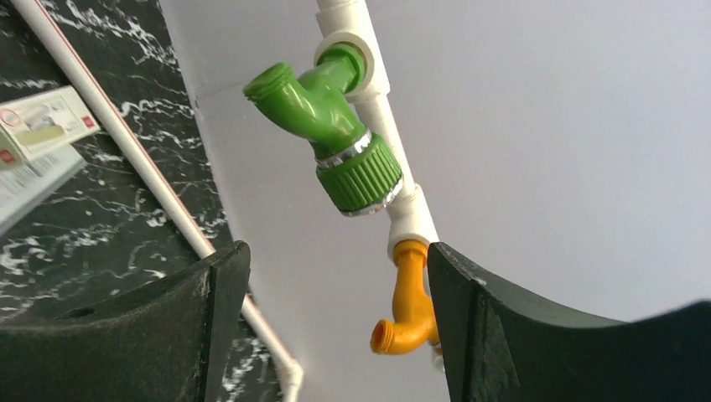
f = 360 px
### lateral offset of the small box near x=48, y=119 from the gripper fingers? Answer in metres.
0.312 m left

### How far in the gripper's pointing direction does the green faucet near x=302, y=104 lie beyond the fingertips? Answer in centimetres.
3.5 cm

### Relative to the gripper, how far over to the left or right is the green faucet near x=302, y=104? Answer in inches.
0.5 in left

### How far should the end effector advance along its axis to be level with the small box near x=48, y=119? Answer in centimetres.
23.3 cm

